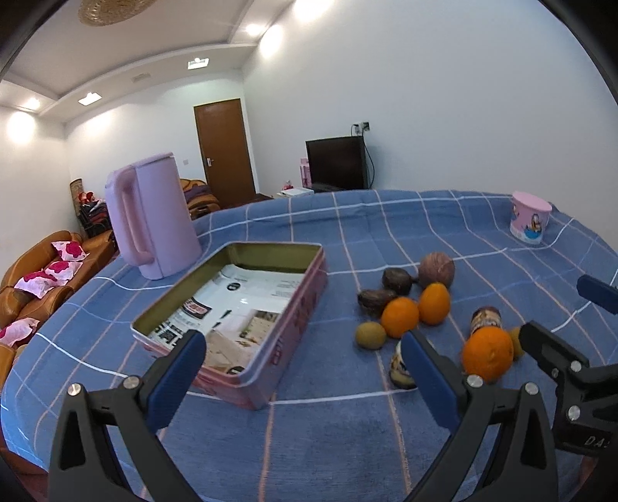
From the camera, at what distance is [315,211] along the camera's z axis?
447 mm

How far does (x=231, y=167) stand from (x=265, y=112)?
132.3 centimetres

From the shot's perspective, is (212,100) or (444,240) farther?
(212,100)

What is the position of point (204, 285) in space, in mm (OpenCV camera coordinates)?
(-133, 29, 300)

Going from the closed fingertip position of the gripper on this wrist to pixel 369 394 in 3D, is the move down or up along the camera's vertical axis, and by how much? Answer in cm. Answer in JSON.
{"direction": "down", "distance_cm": 6.5}

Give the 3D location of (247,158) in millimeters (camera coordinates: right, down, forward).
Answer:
(-1023, -1988, 4045)

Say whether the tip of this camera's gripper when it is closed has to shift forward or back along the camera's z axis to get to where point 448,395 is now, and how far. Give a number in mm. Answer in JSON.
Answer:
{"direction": "back", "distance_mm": 72}

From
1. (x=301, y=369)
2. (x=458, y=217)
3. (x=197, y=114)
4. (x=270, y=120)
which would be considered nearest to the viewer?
(x=301, y=369)

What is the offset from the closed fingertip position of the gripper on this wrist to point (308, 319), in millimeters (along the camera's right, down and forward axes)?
(6, 22, 108)

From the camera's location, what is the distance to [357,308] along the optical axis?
250mm

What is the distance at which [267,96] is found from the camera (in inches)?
108.42

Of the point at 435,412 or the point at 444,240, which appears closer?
the point at 435,412

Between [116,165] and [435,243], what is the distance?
15.014 ft

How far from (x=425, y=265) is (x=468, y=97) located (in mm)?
1237

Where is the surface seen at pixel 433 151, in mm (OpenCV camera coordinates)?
(779, -667, 1129)

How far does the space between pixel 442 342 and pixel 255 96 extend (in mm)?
4154

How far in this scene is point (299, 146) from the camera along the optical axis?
2515mm

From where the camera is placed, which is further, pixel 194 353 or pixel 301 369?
pixel 301 369

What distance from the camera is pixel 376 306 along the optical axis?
222 mm

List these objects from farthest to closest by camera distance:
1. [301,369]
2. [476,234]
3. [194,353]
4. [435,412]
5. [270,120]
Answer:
[270,120] > [476,234] > [301,369] > [194,353] > [435,412]

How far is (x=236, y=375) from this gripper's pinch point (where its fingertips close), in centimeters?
5.7

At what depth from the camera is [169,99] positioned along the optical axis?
9.555 feet

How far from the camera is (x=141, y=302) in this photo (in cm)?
31.1

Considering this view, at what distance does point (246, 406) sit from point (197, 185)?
12.778 feet

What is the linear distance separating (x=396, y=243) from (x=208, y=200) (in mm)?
3163

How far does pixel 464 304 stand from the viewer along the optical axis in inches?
8.65

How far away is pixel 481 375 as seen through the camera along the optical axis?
125 millimetres
